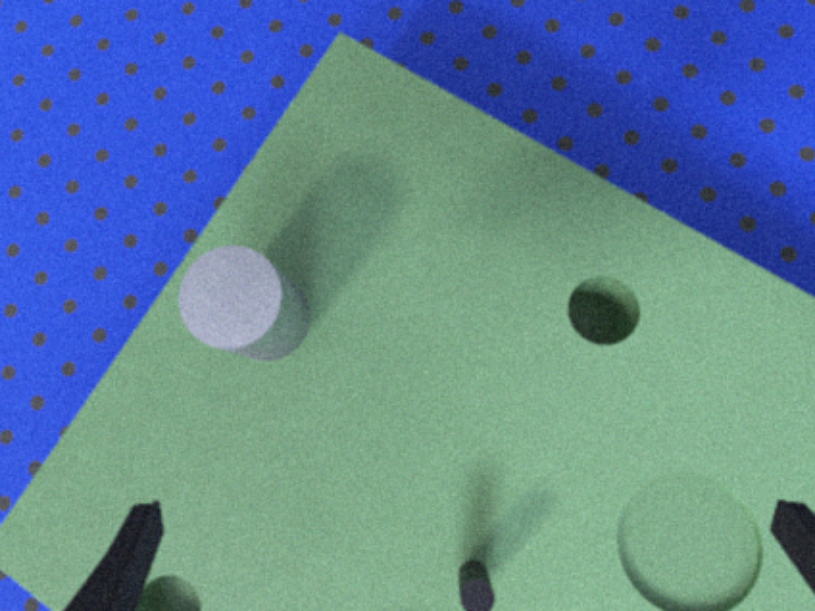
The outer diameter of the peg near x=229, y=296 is 2.4 cm.
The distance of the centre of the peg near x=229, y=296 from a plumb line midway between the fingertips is 6.6 cm.
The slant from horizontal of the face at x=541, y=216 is 0°.
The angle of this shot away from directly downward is 9°.
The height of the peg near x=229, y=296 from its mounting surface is 3.6 cm.
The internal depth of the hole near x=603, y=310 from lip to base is 2.4 cm.
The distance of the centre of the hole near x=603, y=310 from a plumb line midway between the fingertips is 5.8 cm.
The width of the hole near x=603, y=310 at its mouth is 1.8 cm.
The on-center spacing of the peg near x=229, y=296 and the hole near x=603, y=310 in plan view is 9.0 cm.
